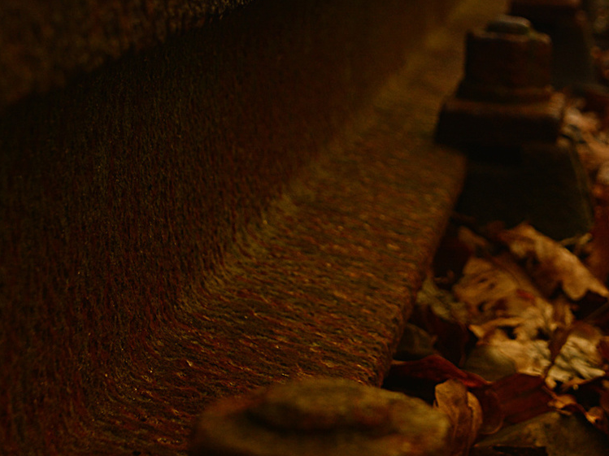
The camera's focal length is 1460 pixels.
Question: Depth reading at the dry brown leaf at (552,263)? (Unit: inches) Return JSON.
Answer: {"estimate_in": 26.4}

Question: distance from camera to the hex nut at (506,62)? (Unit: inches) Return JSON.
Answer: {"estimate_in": 27.7}

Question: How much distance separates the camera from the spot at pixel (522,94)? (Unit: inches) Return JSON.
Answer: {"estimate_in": 27.8}

